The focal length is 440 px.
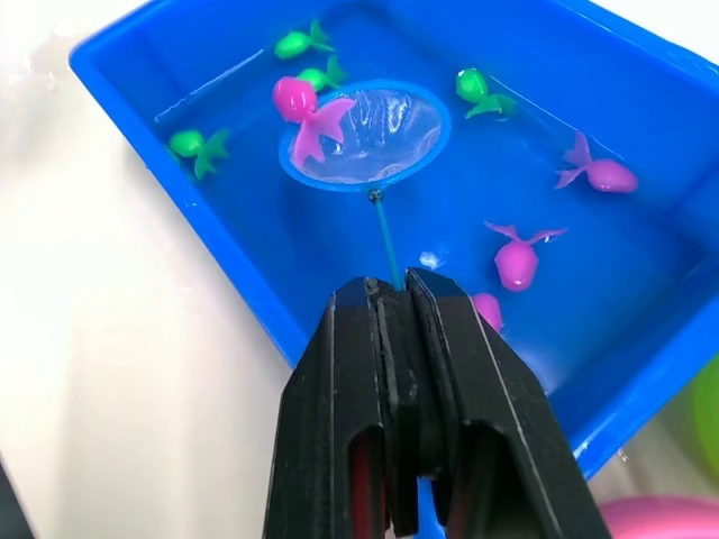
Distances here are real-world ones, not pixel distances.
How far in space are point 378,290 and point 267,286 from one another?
0.291ft

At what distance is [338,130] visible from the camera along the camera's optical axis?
0.202 meters

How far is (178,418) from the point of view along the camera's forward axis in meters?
0.232

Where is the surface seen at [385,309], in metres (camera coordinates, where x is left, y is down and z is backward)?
(-0.004, 0.007, -0.075)

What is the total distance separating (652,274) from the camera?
20.1 cm

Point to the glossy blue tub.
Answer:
(674, 145)

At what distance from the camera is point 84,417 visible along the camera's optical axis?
24.2cm

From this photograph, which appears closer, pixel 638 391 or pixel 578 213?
pixel 638 391

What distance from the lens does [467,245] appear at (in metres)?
0.221

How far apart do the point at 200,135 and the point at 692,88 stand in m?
0.258

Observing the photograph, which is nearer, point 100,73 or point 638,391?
point 638,391

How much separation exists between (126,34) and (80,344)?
18.3 cm

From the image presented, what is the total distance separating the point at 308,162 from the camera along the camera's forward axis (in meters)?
0.198

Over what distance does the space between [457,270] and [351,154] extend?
0.076 m

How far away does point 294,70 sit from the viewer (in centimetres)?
29.3

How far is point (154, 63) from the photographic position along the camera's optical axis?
0.861ft

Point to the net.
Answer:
(366, 134)

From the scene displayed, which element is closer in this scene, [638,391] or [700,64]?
[638,391]

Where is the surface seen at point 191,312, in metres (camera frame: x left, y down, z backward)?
(0.099, 0.027, -0.257)
